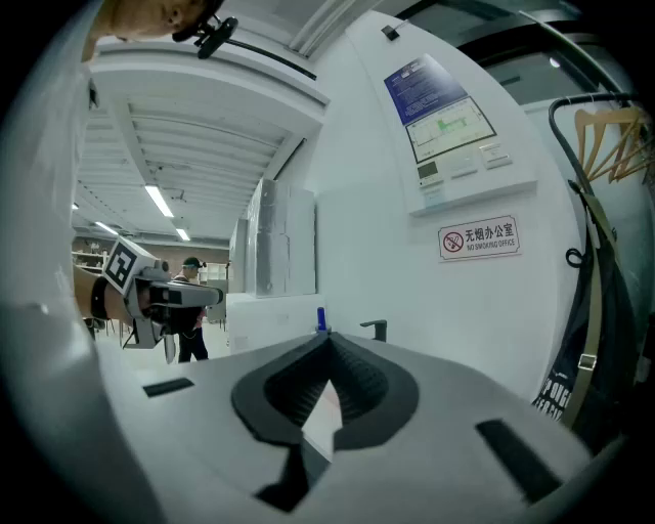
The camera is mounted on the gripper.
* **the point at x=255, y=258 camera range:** 74.0 centimetres
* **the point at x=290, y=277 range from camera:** 83.7 centimetres
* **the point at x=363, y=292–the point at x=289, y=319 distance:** 38.5 centimetres
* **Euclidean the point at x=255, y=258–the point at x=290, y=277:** 21.5 centimetres
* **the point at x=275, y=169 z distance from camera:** 180.7 centimetres
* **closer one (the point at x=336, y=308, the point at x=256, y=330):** the point at x=256, y=330
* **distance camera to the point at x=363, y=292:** 68.3 centimetres
